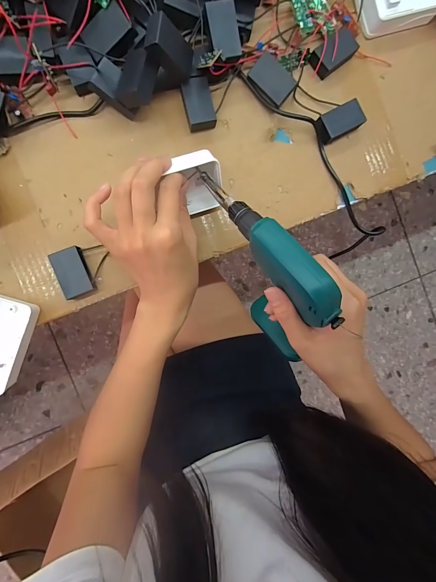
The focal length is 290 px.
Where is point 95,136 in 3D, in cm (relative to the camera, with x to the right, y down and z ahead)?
(-13.0, -16.4, 30.5)

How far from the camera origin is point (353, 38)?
0.32 meters

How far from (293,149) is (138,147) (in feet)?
0.57

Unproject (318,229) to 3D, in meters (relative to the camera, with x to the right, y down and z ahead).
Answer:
(0.381, -0.236, 1.115)

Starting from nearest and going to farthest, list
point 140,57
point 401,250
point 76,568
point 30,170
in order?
point 76,568 → point 140,57 → point 30,170 → point 401,250

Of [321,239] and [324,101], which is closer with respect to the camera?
[324,101]

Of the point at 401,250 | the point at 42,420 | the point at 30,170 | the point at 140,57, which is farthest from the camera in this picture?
the point at 401,250

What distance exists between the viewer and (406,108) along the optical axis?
0.35 m

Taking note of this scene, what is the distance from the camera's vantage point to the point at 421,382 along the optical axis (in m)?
1.18

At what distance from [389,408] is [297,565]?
0.648 feet

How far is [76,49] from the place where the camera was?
284 millimetres

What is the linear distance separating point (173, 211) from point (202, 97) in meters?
0.15

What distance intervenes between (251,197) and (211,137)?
79mm

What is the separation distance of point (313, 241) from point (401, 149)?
75.9cm

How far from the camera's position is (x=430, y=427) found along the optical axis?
3.898ft

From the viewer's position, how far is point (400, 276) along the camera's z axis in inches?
45.10

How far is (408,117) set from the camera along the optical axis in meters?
0.35

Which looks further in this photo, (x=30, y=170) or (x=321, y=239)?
(x=321, y=239)

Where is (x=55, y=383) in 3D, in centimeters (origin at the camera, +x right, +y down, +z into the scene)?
(-55.6, 31.5, 101.6)

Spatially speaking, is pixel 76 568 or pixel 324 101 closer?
pixel 76 568

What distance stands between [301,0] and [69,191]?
323 mm

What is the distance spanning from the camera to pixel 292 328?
0.853 feet

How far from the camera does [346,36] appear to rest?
316 millimetres
